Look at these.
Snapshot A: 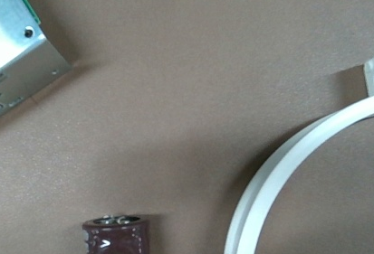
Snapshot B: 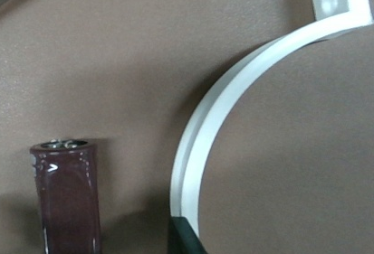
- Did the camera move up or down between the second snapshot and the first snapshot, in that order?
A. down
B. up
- B.
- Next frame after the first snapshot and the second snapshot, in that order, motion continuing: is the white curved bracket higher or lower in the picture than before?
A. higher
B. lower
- A.
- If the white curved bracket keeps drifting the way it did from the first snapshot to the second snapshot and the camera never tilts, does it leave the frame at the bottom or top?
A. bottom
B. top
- B.
